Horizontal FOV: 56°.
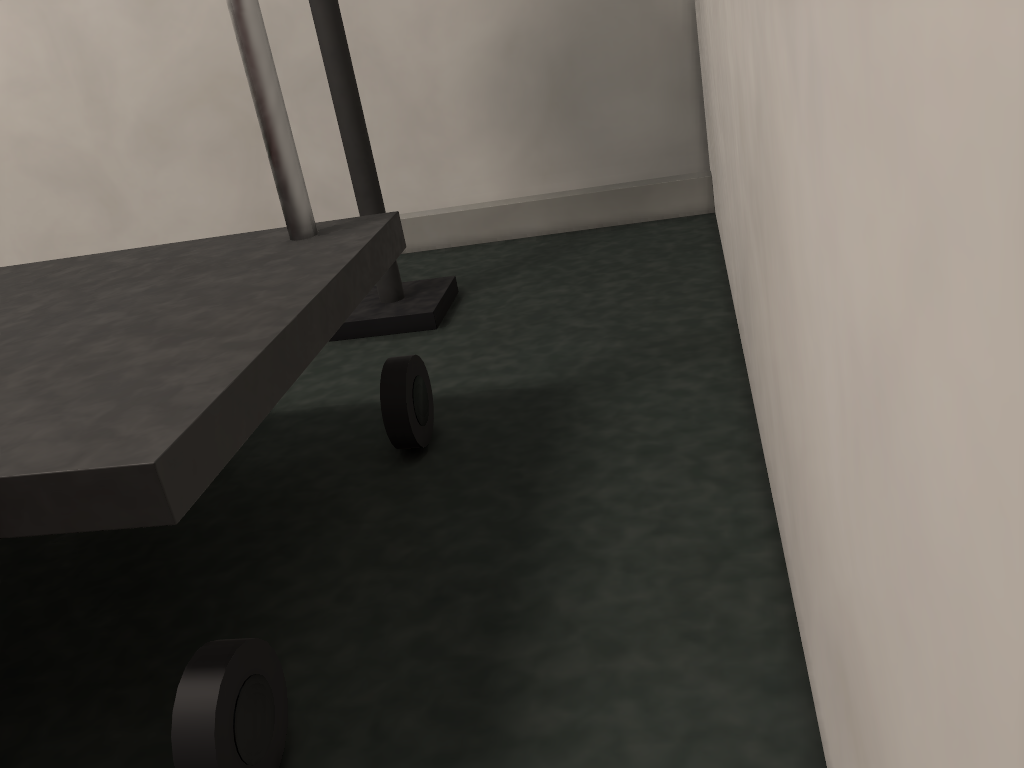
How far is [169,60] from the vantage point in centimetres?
328.4

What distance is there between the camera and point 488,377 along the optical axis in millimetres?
2159

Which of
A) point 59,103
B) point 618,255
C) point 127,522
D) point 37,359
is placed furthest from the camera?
point 59,103

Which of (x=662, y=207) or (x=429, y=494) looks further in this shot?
(x=662, y=207)

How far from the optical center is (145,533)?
1.760 m

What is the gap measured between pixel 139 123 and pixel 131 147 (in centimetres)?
9.5

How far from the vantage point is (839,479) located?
67.4cm

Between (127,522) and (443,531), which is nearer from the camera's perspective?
(127,522)

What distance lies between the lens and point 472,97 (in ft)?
10.482

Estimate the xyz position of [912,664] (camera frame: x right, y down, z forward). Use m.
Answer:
(0.194, 0.136, 0.469)

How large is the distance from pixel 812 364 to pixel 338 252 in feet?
3.160

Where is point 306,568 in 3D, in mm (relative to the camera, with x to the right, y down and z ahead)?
(-330, 296, 1556)

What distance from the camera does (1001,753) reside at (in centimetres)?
32.4

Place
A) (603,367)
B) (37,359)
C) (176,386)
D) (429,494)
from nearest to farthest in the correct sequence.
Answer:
1. (176,386)
2. (37,359)
3. (429,494)
4. (603,367)

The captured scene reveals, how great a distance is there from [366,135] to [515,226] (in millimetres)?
827

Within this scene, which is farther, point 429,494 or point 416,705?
point 429,494

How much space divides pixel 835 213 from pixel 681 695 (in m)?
0.749

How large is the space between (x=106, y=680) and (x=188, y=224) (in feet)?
8.019

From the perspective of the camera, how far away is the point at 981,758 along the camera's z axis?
1.154 ft

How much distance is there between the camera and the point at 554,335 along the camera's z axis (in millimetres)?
2330

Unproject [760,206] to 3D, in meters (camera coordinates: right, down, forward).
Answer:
(0.294, -0.210, 1.147)

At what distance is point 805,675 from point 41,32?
3293mm

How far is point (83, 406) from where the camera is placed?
1095 millimetres
